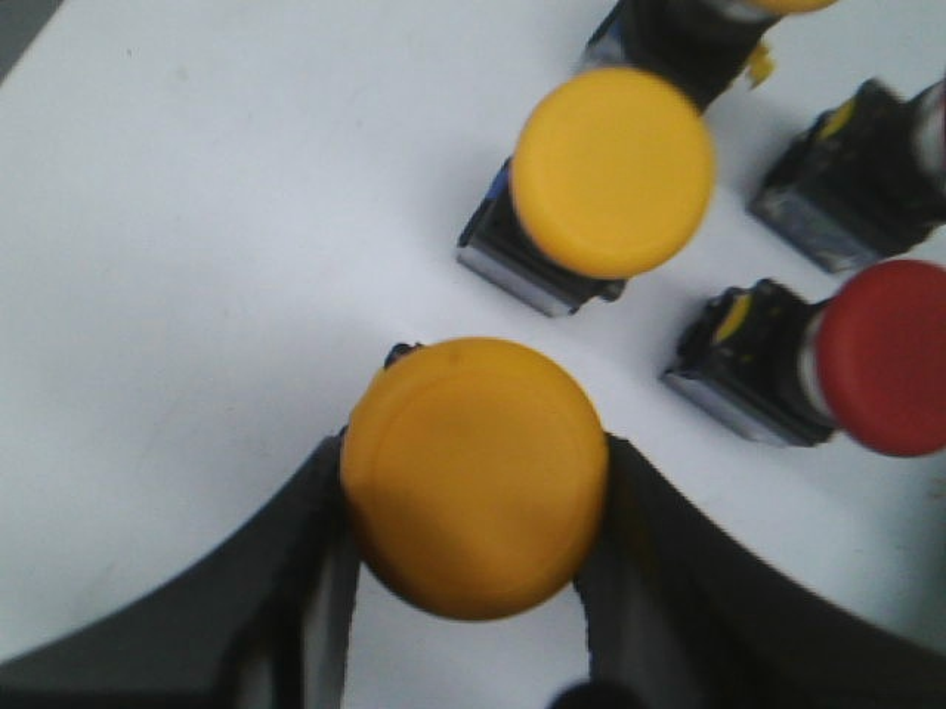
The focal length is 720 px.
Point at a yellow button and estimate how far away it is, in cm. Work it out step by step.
Location: (475, 457)
Opposite edges: (474, 338), (474, 619)
Size in pixels = 619 - 338 = 281 px
Real size ≈ 4.2 cm
Depth = focal length * real size / size in pixels = 720 * 4.2 / 281 = 10.8 cm
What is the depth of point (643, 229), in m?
0.134
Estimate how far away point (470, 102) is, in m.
0.209
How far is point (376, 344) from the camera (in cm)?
20.0
